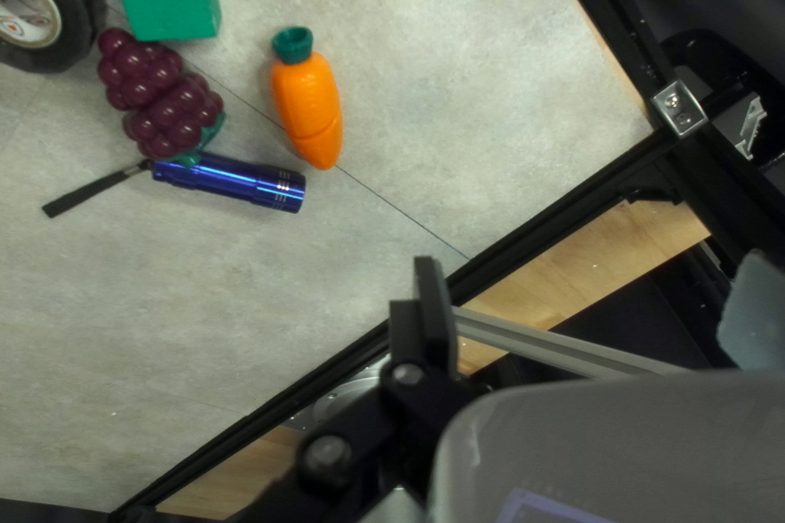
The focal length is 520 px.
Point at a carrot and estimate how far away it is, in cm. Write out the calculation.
Position in the image: (305, 89)
Opposite edges: (286, 28), (328, 168)
Apparent span = sqrt((328 - 286)^2 + (168 - 28)^2) = 146 px
Real span ≈ 7.8 cm
Depth = focal length * real span / apparent span = 520 * 7.8 / 146 = 27.8 cm
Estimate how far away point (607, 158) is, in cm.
36.7
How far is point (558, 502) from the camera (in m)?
0.066
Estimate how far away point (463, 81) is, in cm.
30.7
